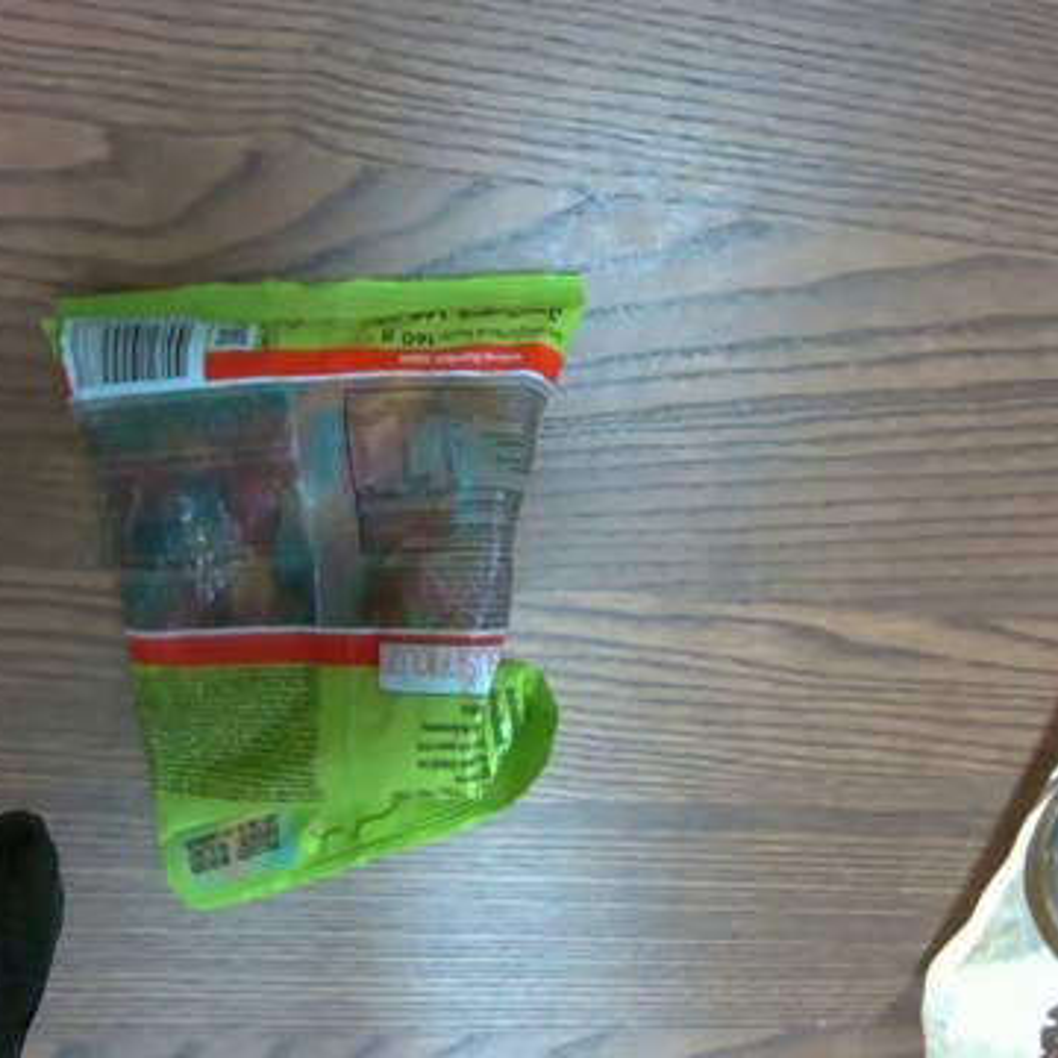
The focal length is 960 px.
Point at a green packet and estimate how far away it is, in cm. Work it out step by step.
Position in the image: (304, 412)
Opposite edges: (311, 287), (365, 860)
Size in pixels = sqrt((365 - 311)^2 + (860 - 287)^2) = 576 px
True size ≈ 15.9 cm
Distance = focal length * true size / size in pixels = 960 * 15.9 / 576 = 26.5 cm
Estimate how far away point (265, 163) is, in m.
0.26
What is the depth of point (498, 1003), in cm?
33.5
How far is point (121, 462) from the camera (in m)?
0.25
